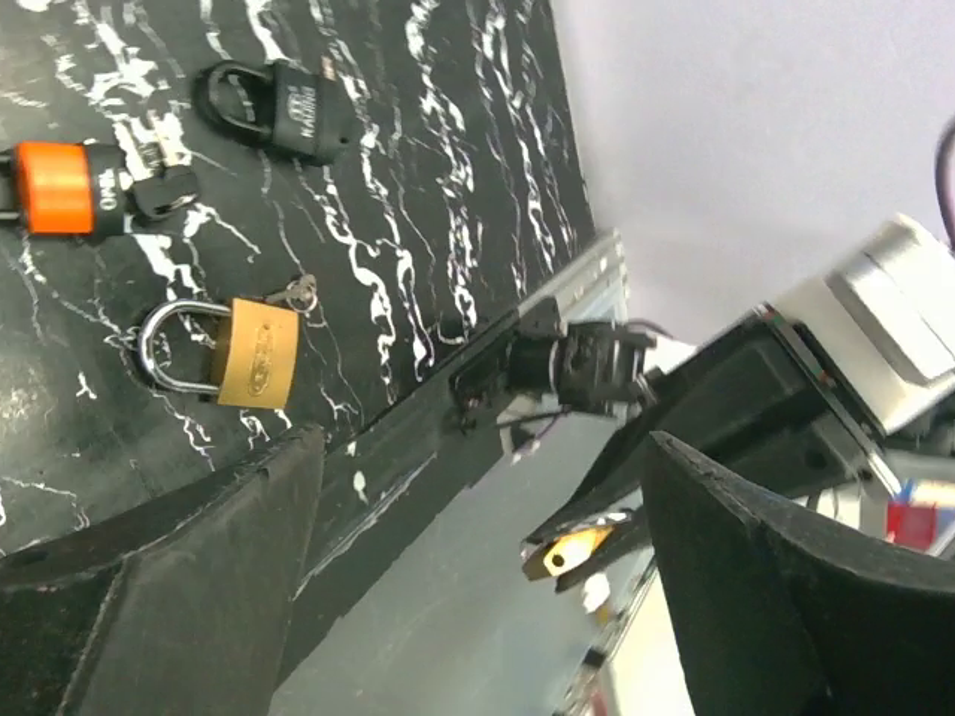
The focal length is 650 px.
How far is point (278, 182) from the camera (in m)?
0.431
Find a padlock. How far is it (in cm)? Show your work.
Pixel: (255, 343)
Opposite edges: (137, 341), (296, 358)
Apparent size = √((296 − 137)² + (358 − 341)²) = 160 px
True size ≈ 9.8 cm
Distance from the camera = focal length × true size / apparent size = 650 × 9.8 / 160 = 39.8 cm
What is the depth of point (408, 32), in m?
0.522
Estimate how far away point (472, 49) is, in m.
0.593
